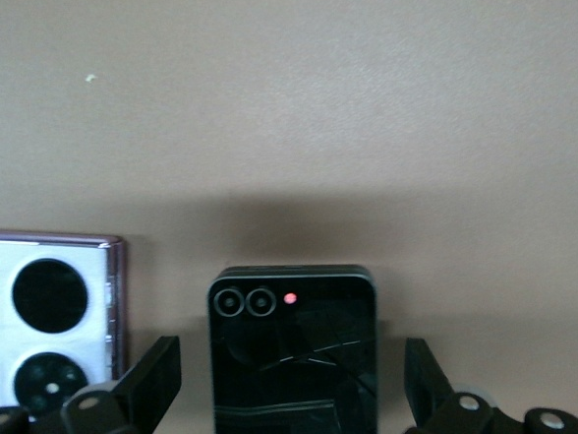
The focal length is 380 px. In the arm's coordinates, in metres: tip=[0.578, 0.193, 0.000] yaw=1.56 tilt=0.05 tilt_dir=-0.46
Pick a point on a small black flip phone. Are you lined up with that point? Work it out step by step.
Small black flip phone: at (295, 341)
Going straight down, the gripper lands at: (293, 346)
Offset right in the picture ~ 0.001 m
Offset up in the picture ~ 0.004 m
Picture right, in the arm's axes = (cos(yaw), sin(yaw)) = (cos(1.56), sin(1.56)) = (0.011, 1.000)
Picture up, in the arm's axes = (-sin(yaw), cos(yaw)) = (-1.000, 0.011)
Move = offset right * picture right + offset up * picture up = 0.001 * (0.011, 1.000) + 0.004 * (-1.000, 0.011) = (-0.004, 0.001) m
Target = tip + move = (0.578, 0.193) + (-0.004, 0.001) = (0.574, 0.194) m
Distance to move = sqrt((-0.004)**2 + 0.001**2) = 0.004 m
Lined up (within 0.02 m)? 0.004 < 0.02, so yes
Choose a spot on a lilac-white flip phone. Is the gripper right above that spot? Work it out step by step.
Lilac-white flip phone: at (55, 335)
Going straight down, the gripper lands at: (293, 346)
Offset right in the picture ~ -0.100 m
Offset up in the picture ~ 0.009 m
Picture right, in the arm's axes = (cos(yaw), sin(yaw)) = (cos(1.56), sin(1.56)) = (0.011, 1.000)
Picture up, in the arm's axes = (-sin(yaw), cos(yaw)) = (-1.000, 0.011)
Move = offset right * picture right + offset up * picture up = -0.100 * (0.011, 1.000) + 0.009 * (-1.000, 0.011) = (-0.010, -0.100) m
Target = tip + move = (0.578, 0.193) + (-0.010, -0.100) = (0.568, 0.093) m
Distance to move = sqrt((-0.010)**2 + (-0.100)**2) = 0.100 m
Lined up (within 0.02 m)? 0.100 >= 0.02, so no
